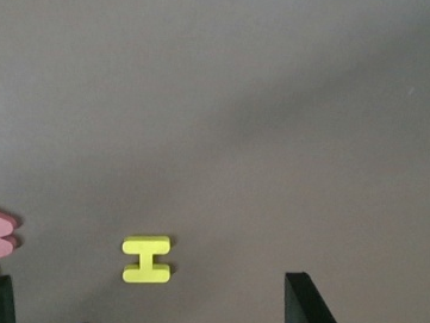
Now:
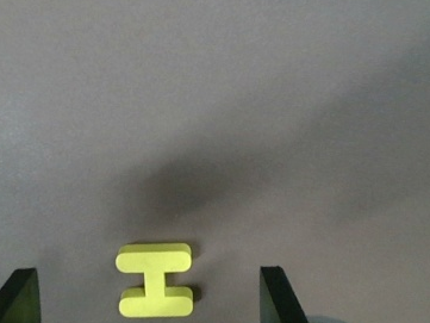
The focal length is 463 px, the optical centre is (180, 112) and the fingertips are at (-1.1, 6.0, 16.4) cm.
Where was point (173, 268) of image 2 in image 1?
[159, 251]
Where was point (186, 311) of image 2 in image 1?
[166, 279]
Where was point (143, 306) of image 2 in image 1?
[139, 275]
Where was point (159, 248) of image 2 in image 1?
[150, 238]
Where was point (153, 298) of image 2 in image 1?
[145, 270]
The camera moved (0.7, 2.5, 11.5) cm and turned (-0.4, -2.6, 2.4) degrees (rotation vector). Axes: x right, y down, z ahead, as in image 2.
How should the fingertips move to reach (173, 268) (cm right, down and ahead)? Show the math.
Same point in image 1: (159, 251)
Lens distortion: small
With the camera's turn undone = (159, 251) rotated by (0.4, 2.6, -2.4) degrees = (186, 248)
Parallax in y = 248 - 268 = -20 px
Pixels from centre = 248 - 112 = 136 px
Depth = (focal length × move down - pixels from centre × move ahead) / parallax = (463 × 2.5 - 136 × 11.5) / (-20) = (1157.5 - 1564) / (-20) = -406.5 / (-20) = 20.3 cm
Right of the camera = (x - centre x) × depth / focal length = (173 - 180) × 20.3 / 463 = -0.3 cm
Down from the camera = (y - centre y) × depth / focal length = (268 - 112) × 20.3 / 463 = 6.8 cm
Offset = (right, down, depth) - fingertips = (-0.3, 6.8, 20.3) - (-1.1, 6.0, 16.4) = (0.8, 0.8, 3.9) cm
Between the fingers? no
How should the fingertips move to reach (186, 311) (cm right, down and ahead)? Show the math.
Same point in image 1: (166, 279)
Lens distortion: small
With the camera's turn undone = (166, 279) rotated by (0.4, 2.6, -2.4) degrees = (194, 275)
Parallax in y = 275 - 311 = -36 px
Pixels from centre = 275 - 112 = 163 px
Depth = (focal length × move down - pixels from centre × move ahead) / parallax = (463 × 2.5 - 163 × 11.5) / (-36) = (1157.5 - 1874.5) / (-36) = -717 / (-36) = 19.9 cm
Right of the camera = (x - centre x) × depth / focal length = (186 - 180) × 19.9 / 463 = 0.3 cm
Down from the camera = (y - centre y) × depth / focal length = (311 - 112) × 19.9 / 463 = 8.6 cm
Offset = (right, down, depth) - fingertips = (0.3, 8.6, 19.9) - (-1.1, 6.0, 16.4) = (1.4, 2.6, 3.5) cm
Between the fingers? no
